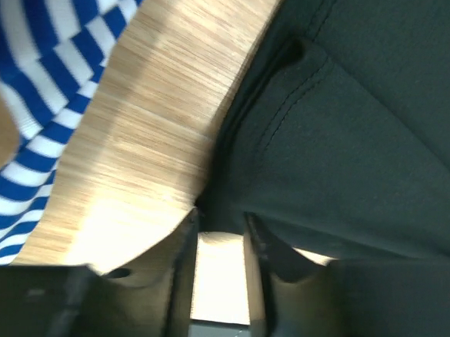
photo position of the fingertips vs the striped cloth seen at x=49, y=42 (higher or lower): lower
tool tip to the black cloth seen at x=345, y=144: 3.4 in
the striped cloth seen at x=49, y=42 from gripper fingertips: 4.1 in
